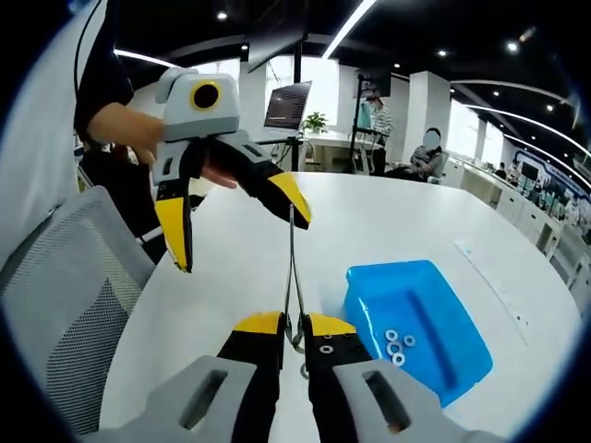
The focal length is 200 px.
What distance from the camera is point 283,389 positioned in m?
0.125

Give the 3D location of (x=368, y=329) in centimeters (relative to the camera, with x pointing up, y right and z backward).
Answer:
(-8.9, 6.1, -14.0)

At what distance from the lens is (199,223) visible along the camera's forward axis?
35.2 centimetres

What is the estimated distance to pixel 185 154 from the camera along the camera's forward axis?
14.0 cm

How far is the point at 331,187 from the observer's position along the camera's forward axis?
558 mm

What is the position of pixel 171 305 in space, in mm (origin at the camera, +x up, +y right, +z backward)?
(-98, -154, -189)

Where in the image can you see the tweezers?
(293, 268)

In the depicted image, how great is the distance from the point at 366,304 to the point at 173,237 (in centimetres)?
21.0

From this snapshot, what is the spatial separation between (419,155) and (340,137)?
39.11 inches

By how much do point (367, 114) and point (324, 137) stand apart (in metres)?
0.628

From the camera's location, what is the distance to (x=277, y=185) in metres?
0.146

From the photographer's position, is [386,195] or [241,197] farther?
[386,195]

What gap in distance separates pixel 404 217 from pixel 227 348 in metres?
0.461

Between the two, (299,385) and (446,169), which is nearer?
(299,385)

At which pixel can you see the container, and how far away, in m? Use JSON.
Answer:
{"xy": [434, 305], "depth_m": 0.177}

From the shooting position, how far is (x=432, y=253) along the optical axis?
0.982ft

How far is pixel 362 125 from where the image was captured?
62.66 inches

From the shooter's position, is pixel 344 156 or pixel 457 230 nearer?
pixel 457 230

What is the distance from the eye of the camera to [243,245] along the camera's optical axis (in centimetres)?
30.3
